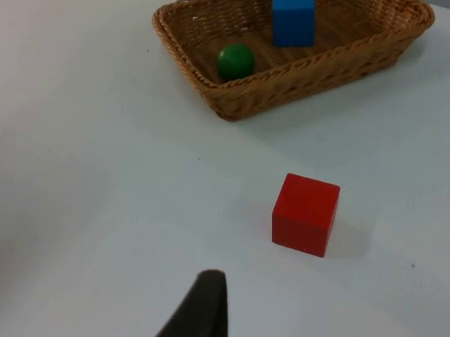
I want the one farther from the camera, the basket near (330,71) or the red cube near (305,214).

the basket

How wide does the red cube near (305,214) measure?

around 0.051 m

